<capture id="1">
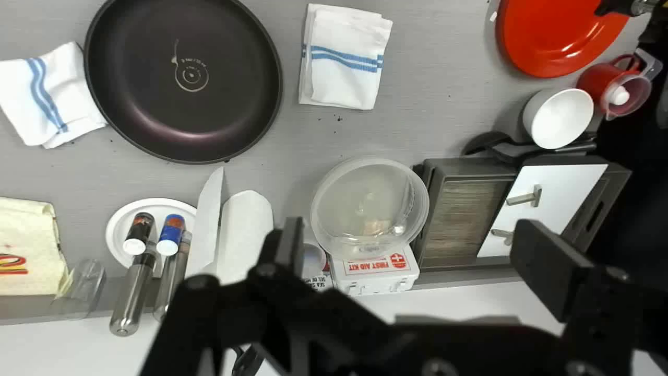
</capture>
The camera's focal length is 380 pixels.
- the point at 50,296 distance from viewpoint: 873 millimetres
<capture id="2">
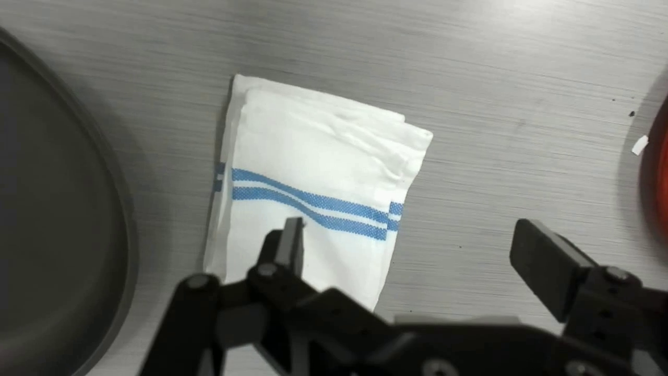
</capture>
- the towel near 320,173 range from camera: 287 millimetres
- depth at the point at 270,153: 277 millimetres
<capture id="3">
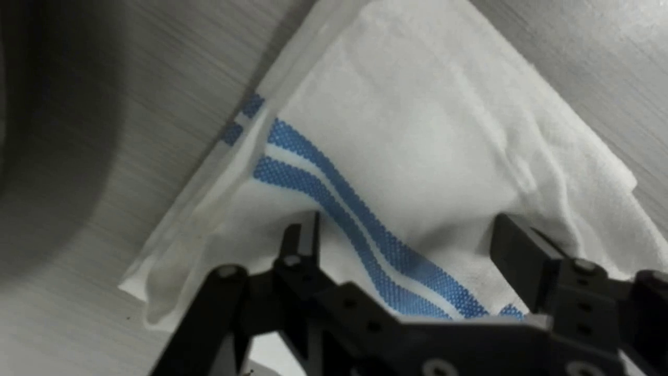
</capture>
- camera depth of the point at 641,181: 155 millimetres
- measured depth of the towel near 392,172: 142 millimetres
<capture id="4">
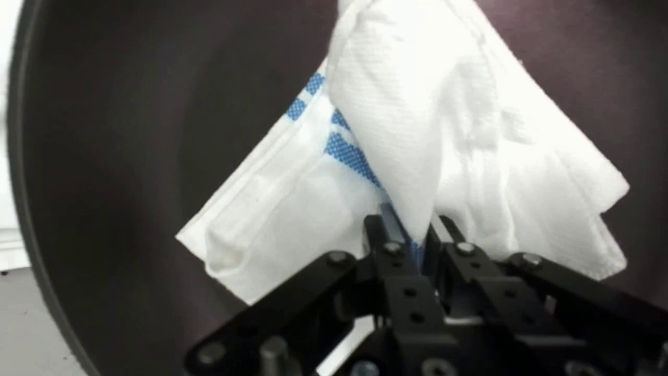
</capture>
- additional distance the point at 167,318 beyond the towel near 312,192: 52 millimetres
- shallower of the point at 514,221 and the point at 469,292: The point at 469,292
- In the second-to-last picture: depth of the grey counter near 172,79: 143 millimetres
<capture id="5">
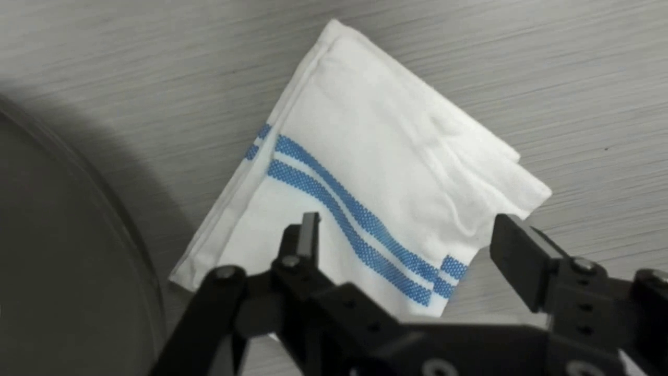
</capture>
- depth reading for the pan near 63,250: 245 millimetres
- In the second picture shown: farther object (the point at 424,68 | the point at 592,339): The point at 424,68
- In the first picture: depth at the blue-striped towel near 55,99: 641 millimetres
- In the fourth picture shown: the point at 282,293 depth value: 102 millimetres
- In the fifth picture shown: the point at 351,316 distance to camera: 89 millimetres
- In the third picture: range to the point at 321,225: 155 millimetres
